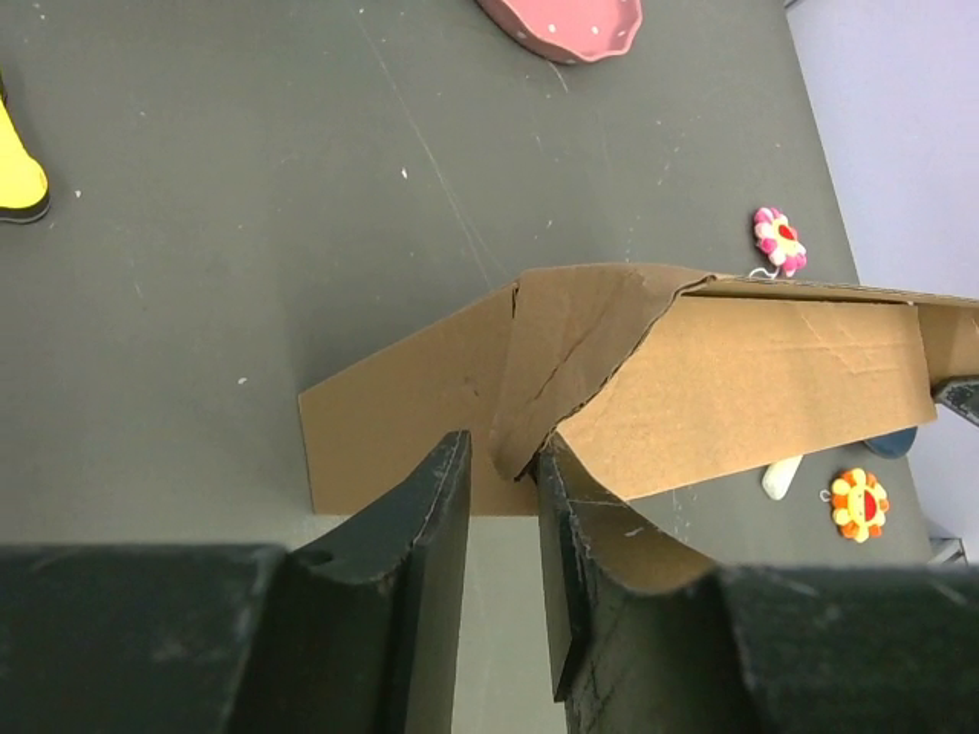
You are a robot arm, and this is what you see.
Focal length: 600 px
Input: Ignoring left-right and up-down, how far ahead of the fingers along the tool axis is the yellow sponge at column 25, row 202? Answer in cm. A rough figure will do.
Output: 12 cm in the pointing direction.
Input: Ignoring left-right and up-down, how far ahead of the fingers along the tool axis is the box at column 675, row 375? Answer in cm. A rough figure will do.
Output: 4 cm in the pointing direction.
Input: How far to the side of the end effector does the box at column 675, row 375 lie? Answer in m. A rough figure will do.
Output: 0.05 m right, approximately.
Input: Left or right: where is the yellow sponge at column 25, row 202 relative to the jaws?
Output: Left, as far as I can tell.
